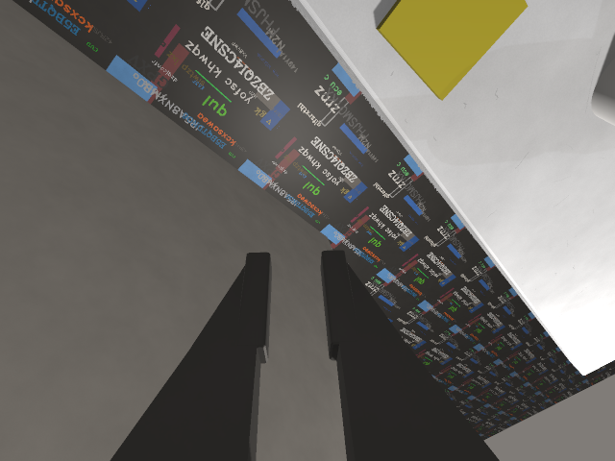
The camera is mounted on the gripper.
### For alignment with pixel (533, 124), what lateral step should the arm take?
0.154 metres to the right.

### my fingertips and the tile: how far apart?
0.137 metres.

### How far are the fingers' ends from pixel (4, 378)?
0.299 metres.

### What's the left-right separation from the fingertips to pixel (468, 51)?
0.091 metres to the right.

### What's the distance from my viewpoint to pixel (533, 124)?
0.203 metres.

